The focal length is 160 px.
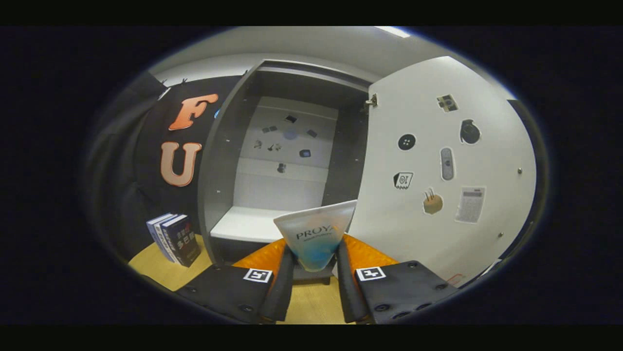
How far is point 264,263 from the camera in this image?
92 mm

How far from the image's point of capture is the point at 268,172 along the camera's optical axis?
0.66 m

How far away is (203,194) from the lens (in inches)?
11.56

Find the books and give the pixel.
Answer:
(175, 238)

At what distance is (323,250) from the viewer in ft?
0.36

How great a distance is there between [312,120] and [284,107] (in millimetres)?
151

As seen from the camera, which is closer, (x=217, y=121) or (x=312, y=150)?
(x=217, y=121)

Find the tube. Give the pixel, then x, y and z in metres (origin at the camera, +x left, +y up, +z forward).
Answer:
[315,231], at (0.000, -0.036, 0.097)

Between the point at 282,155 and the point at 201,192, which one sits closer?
the point at 201,192

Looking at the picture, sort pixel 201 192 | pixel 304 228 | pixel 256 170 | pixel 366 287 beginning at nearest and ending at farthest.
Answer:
pixel 366 287 → pixel 304 228 → pixel 201 192 → pixel 256 170

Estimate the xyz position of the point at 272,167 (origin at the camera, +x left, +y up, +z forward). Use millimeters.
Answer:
(182, 69, 667)

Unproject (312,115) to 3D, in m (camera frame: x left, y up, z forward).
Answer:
(0.013, 0.359, 0.692)

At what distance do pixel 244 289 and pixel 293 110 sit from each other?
0.75 m

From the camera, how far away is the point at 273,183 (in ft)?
2.21

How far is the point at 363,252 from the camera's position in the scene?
103 mm

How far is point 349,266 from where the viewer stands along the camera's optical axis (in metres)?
0.09

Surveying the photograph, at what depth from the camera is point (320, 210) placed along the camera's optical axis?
0.296ft

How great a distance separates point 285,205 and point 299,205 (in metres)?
0.07

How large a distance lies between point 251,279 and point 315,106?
788 millimetres
